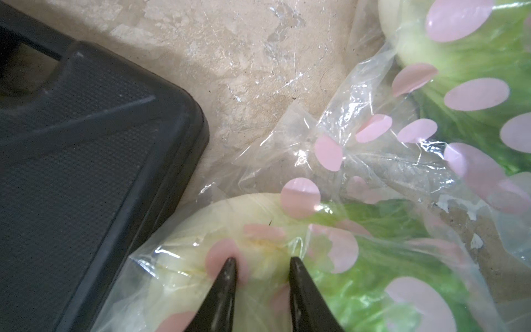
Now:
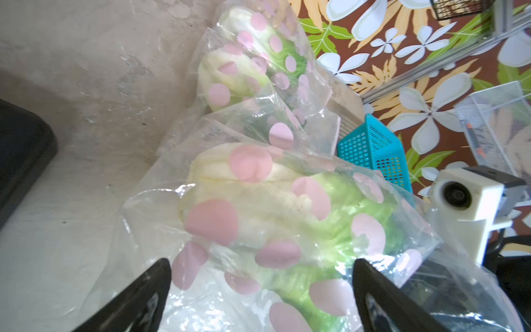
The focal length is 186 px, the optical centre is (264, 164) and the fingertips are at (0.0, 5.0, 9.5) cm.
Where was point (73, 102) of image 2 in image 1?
[222, 76]
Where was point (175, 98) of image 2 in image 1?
[334, 55]
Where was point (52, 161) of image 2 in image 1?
[205, 152]
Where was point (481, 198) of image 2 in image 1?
out of view
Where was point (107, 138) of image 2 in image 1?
[254, 121]
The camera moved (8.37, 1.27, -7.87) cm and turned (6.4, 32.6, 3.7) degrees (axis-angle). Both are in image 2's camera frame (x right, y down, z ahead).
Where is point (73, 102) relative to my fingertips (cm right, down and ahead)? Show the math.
In image 1: (222, 76)
Lens distortion: small
Without the rotation = (222, 76) rotated by (-6.4, -32.6, -3.7) degrees = (75, 81)
Shift in y = 81 - 102 = -21 px
Pixels from centre = 81 - 164 = -83 px
Depth = (focal length * move down - pixels from centre * move ahead) / shift = (186 * 1.27 - (-83) * (-7.87)) / (-21) = (236.22 - 653.21) / (-21) = -416.99 / (-21) = 19.9 cm
Right of the camera ~ -20.5 cm
Down from the camera ~ -6.2 cm
From the fingertips = (right, down, depth) - fingertips = (-20.5, -6.2, 19.9) - (0.0, 5.0, 9.5) = (-20.5, -11.2, 10.4) cm
If I closed now, would that point be between the fingertips? no
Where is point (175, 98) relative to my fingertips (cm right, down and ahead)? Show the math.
In image 1: (334, 55)
Lens distortion: small
Without the rotation = (334, 55) rotated by (-6.4, -32.6, -3.7) degrees = (218, 84)
Shift in x = 218 - 175 = 43 px
Pixels from centre = 218 - 264 = -46 px
Depth = (focal length * move right - pixels from centre * move ahead) / shift = (186 * 8.37 - (-46) * (-7.87)) / 43 = (1556.82 - 362.02) / 43 = 1194.8 / 43 = 27.8 cm
Right of the camera ~ -13.3 cm
Down from the camera ~ -9.2 cm
From the fingertips = (right, down, depth) - fingertips = (-13.3, -9.2, 27.8) - (0.0, 5.0, 9.5) = (-13.3, -14.2, 18.3) cm
If I closed now, would that point be between the fingertips? no
